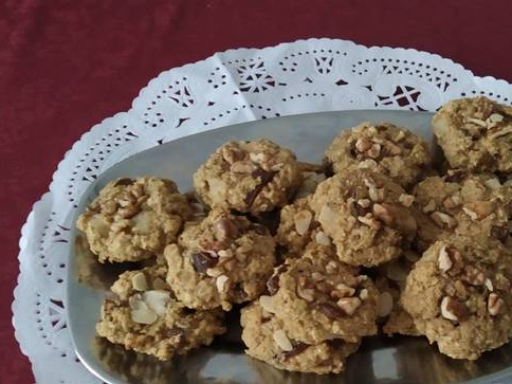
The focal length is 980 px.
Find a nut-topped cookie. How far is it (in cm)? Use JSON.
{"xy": [154, 316], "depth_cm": 53.0}
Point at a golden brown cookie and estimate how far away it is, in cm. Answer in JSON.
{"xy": [462, 296], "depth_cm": 51.1}
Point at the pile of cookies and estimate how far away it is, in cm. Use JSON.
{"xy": [335, 245], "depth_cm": 52.4}
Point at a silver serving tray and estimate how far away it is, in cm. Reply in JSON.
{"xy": [375, 355], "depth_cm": 53.4}
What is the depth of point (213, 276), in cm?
51.9
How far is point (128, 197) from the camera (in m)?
0.565
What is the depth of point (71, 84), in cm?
69.3
